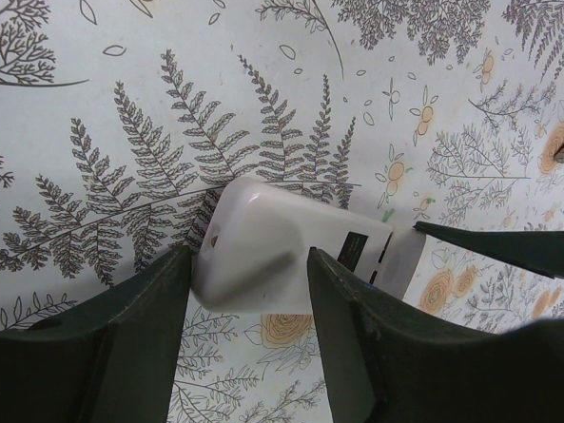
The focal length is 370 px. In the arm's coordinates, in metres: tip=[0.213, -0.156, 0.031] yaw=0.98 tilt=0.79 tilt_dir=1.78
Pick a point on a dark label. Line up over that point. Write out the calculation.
Dark label: at (356, 240)
Going straight down, the gripper lands at: (248, 255)
Error right in the picture ~ 0.057 m
Error up in the picture ~ -0.006 m, after correcting for the viewing angle (in raw pixels, the point is above the landing spot)
Picture right, in the arm's axes = (cos(yaw), sin(yaw)) = (cos(0.98), sin(0.98)) = (0.557, 0.830)
Picture up, in the arm's axes = (-sin(yaw), cos(yaw)) = (-0.830, 0.557)
Move = error right * picture right + error up * picture up = 0.057 * (0.557, 0.830) + (-0.006) * (-0.830, 0.557) = (0.037, 0.044) m
New position = tip + move = (0.213, -0.156) + (0.037, 0.044) = (0.250, -0.112) m
Distance to move = sqrt(0.037**2 + 0.044**2) = 0.057 m
Already lined up (within 0.02 m)? 0.057 >= 0.02, so no
